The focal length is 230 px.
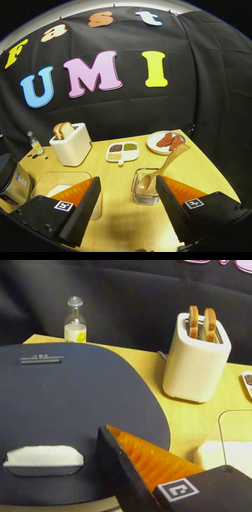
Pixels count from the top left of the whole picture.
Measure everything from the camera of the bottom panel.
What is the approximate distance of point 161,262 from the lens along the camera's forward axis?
0.586 metres

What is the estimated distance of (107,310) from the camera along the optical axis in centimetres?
67.3

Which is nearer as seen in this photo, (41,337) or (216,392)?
(216,392)

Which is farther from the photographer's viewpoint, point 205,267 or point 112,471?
point 205,267

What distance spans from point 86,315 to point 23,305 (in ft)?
0.749

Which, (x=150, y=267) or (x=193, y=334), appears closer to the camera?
(x=193, y=334)

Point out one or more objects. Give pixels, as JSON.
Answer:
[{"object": "white button", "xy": [43, 455]}, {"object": "rice cooker", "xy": [44, 400]}]

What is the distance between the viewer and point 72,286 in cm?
62.5

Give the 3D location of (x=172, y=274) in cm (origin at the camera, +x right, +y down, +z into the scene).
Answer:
(17.2, -36.8, 60.7)

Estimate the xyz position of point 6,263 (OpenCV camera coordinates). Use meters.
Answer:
(-0.382, -0.468, 0.564)

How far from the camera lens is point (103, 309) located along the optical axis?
670mm

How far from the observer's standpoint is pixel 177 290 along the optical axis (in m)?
0.635

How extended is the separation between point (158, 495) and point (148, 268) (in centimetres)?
67.9

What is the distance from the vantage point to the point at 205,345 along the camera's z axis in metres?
0.436

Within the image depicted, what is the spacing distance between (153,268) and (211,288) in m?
0.204

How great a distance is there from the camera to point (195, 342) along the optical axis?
17.28 inches

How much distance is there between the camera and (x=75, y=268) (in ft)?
1.941

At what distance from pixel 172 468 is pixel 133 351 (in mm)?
605
